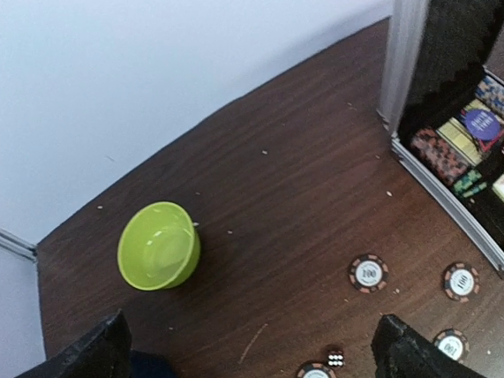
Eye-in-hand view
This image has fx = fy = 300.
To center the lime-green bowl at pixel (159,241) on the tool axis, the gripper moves 12.4 cm to the left and 14.5 cm down.
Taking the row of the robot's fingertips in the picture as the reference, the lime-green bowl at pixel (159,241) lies above it.
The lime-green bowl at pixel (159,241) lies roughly 31.7 cm from the fingertips.
